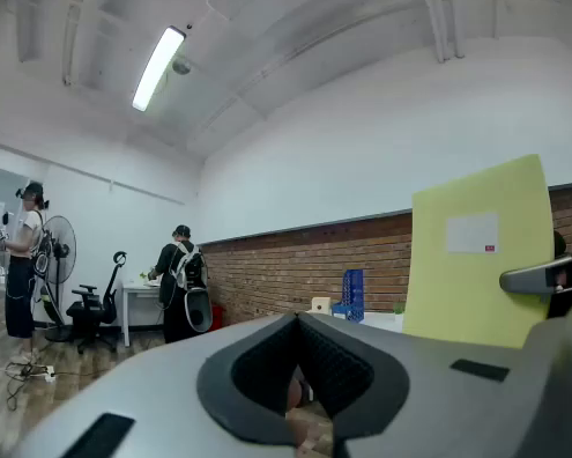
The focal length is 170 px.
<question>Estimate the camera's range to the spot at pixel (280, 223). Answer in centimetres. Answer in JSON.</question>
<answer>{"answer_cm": 162.9}</answer>
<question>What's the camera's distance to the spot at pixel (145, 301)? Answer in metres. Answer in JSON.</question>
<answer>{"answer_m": 2.179}</answer>
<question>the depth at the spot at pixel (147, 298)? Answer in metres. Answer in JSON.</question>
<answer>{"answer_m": 2.216}</answer>
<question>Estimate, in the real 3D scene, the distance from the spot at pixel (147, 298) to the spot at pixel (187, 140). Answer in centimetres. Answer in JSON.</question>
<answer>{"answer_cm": 268.6}</answer>
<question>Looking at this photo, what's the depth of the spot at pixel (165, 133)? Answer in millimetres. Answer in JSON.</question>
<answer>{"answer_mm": 2492}</answer>
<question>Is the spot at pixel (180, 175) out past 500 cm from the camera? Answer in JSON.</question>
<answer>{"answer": false}</answer>
